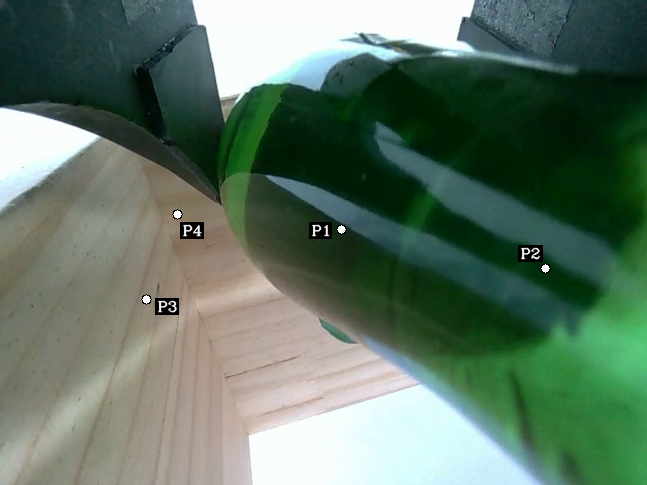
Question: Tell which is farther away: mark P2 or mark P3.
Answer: Mark P3.

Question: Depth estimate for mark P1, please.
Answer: Roughly 3.0 inches.

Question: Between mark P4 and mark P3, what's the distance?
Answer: Roughly 2.2 inches.

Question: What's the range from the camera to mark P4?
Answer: Roughly 7.1 inches.

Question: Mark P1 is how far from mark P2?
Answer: Roughly 1.4 inches.

